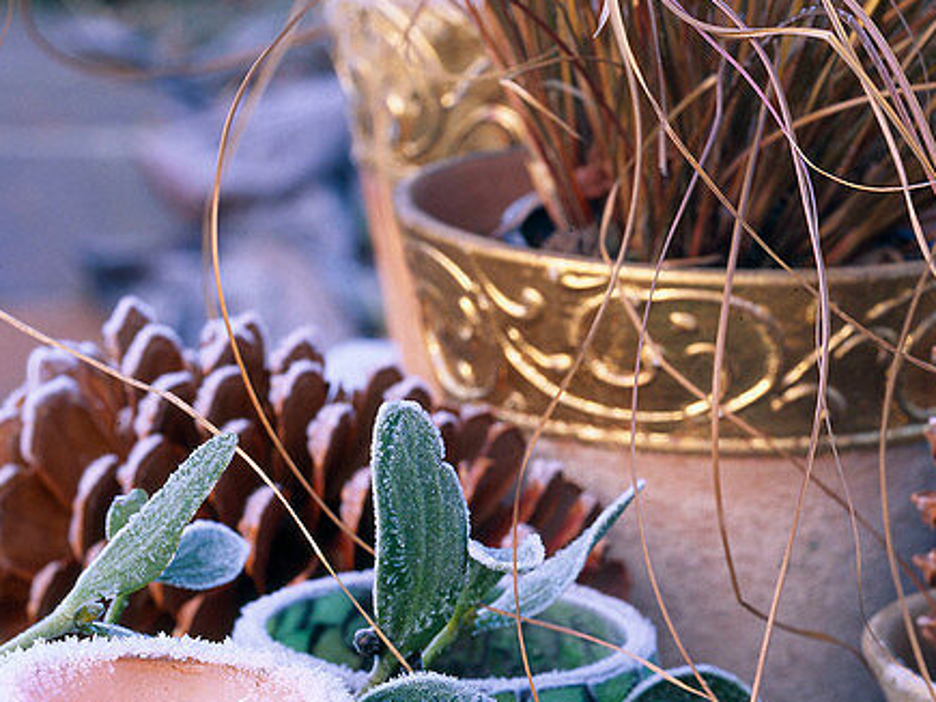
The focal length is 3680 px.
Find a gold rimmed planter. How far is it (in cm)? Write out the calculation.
Pixel: (704, 429)
Edge pixels: (416, 173), (889, 595)
Size in the image = √((889 − 416)² + (595 − 173)²) = 634 px
True size ≈ 15.7 cm
Depth = focal length × true size ÷ size in the image = 3680 × 15.7 ÷ 634 = 91.1 cm
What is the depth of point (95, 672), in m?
0.706
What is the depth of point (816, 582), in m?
0.927
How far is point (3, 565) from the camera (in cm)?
87.1
